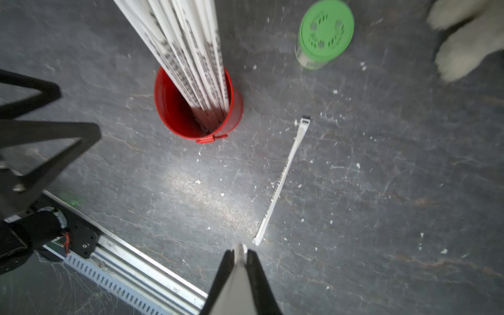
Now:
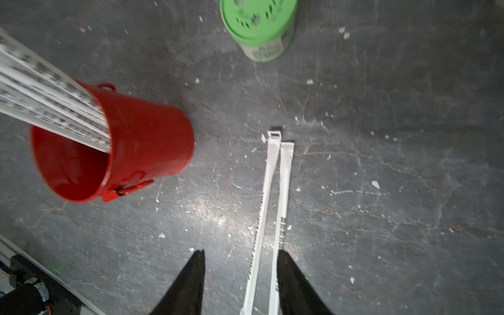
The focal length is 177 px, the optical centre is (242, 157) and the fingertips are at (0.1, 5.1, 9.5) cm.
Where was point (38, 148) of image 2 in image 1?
[159, 90]
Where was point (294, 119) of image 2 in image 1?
[319, 114]
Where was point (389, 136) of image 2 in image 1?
[372, 137]
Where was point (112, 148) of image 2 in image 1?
[229, 110]
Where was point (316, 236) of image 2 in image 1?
[315, 193]
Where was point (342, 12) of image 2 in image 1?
[365, 52]
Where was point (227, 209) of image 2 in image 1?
[257, 168]
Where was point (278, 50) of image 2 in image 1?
[322, 65]
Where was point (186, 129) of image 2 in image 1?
[241, 103]
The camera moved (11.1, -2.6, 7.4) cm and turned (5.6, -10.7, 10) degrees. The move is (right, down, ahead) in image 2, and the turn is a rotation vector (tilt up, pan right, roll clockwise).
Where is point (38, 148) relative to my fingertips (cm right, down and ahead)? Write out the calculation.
Match in image 1: (159, 90)
Lens distortion: small
With the camera's turn undone = (159, 90) rotated by (-5.6, 10.7, -10) degrees = (190, 124)
Disparity in x = 190 - 38 = 152 px
Pixels from centre = 190 - 242 = -52 px
Depth = (focal length * move right - pixels from centre * move ahead) / disparity = (177 * 11.1 - (-52) * 7.4) / 152 = (1964.7 - (-384.8)) / 152 = 2349.5 / 152 = 15.5 cm
Right of the camera ~ -18.0 cm
Down from the camera ~ -0.8 cm
Offset = (right, down, depth) - fingertips = (-18.0, -0.8, 15.5) - (0.1, 5.1, 9.5) = (-18.1, -5.9, 6.0) cm
If I closed now, would that point be between the fingertips? no
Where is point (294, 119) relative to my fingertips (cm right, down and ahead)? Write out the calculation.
Match in image 1: (319, 114)
Lens distortion: small
With the camera's turn undone = (319, 114) rotated by (-5.6, 10.7, -10) degrees = (351, 112)
Disparity in x = 351 - 294 = 57 px
Pixels from centre = 351 - 242 = 109 px
Depth = (focal length * move right - pixels from centre * move ahead) / disparity = (177 * 11.1 - 109 * 7.4) / 57 = (1964.7 - 806.6) / 57 = 1158.1 / 57 = 20.3 cm
Right of the camera ~ 5.9 cm
Down from the camera ~ -4.1 cm
Offset = (right, down, depth) - fingertips = (5.9, -4.1, 20.3) - (0.1, 5.1, 9.5) = (5.8, -9.2, 10.8) cm
If I closed now, would that point be between the fingertips? no
